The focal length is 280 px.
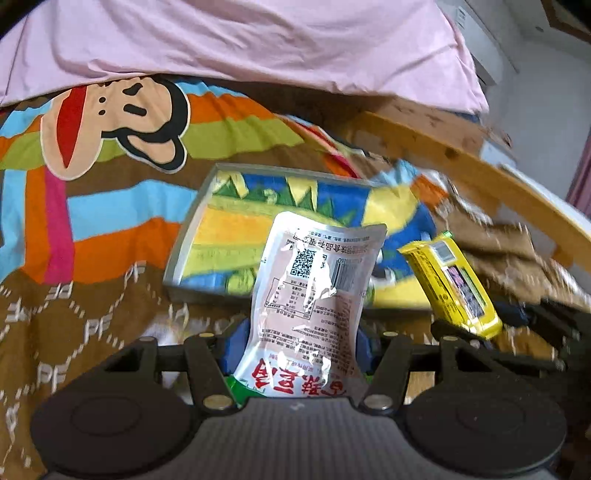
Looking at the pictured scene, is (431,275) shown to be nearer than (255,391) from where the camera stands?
No

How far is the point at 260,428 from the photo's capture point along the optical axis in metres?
0.051

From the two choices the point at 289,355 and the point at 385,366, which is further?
the point at 289,355

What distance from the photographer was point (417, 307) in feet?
0.937

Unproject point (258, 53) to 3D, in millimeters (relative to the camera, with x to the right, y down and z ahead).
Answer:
(-89, -442, 474)

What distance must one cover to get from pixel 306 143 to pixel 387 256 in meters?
0.272

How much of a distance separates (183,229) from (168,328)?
0.465 ft

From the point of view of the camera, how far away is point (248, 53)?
46.8 cm

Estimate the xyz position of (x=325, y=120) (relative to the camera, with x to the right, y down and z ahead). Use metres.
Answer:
(0.080, -0.424, 0.776)

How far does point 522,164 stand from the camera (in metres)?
1.925

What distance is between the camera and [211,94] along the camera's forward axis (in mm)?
461

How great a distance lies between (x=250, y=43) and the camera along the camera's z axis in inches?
17.90

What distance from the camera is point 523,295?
10.61 inches

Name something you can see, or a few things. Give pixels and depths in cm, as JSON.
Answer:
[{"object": "silvery white snack pouch", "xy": [314, 295], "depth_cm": 15.5}, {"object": "tray", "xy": [184, 254], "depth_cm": 30.9}]

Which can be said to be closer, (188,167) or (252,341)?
(252,341)

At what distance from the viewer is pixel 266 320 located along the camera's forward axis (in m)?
0.150

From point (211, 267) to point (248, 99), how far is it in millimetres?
392

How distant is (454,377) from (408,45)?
0.787 meters
